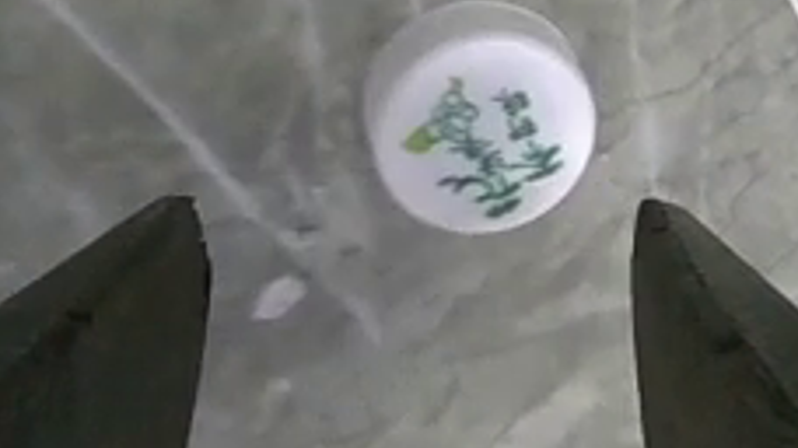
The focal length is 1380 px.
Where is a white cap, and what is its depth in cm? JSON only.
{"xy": [477, 96], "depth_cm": 17.9}
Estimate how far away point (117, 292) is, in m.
0.114
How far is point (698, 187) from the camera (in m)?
0.201
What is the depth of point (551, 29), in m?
0.182
